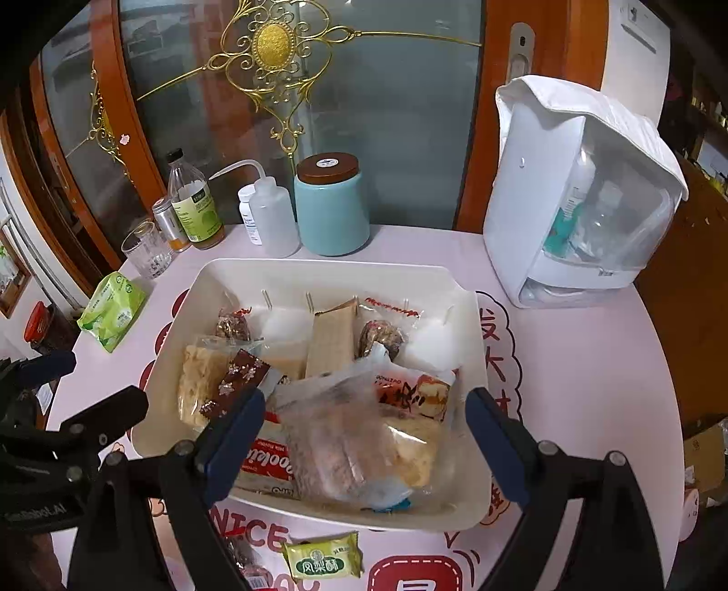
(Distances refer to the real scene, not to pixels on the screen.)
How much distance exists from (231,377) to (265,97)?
0.405 meters

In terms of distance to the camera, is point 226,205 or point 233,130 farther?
point 226,205

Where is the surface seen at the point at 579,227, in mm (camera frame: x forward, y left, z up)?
(256, -266, 105)

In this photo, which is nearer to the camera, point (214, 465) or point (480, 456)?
point (214, 465)

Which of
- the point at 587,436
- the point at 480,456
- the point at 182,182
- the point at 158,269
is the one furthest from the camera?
the point at 158,269

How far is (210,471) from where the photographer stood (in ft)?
0.205

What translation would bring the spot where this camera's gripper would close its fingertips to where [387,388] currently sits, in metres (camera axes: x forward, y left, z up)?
(0.109, -0.019, -0.029)

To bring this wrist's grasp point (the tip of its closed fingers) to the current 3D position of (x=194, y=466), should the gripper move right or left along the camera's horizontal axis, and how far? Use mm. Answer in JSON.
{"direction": "left", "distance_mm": 52}

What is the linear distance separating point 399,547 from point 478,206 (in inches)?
19.85

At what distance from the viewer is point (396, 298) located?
32.5cm

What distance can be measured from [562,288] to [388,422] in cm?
28.7

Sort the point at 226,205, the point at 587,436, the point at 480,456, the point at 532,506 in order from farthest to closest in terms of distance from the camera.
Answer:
the point at 226,205 > the point at 587,436 > the point at 480,456 > the point at 532,506

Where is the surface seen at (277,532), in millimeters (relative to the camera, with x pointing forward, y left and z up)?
(204, 87, -219)

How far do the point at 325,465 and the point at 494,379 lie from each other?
21.8 cm

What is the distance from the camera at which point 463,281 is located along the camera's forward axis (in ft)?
1.270

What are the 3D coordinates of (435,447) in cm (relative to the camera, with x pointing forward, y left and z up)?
(20.0, -5.7, -10.8)

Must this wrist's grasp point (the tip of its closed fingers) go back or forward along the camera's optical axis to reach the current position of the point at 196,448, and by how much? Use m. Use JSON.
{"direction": "back", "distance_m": 0.061}

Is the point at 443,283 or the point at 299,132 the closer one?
the point at 443,283

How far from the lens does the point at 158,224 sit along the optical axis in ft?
1.334

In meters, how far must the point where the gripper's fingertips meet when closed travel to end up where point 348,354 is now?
0.144

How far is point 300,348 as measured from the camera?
0.313 meters

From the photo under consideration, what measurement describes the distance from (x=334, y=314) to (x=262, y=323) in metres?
0.105

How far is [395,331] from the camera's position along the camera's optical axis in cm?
30.2

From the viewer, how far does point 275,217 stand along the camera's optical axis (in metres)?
0.373

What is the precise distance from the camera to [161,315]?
0.368 metres

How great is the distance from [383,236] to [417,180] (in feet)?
0.390

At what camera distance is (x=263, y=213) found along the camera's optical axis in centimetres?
36.3
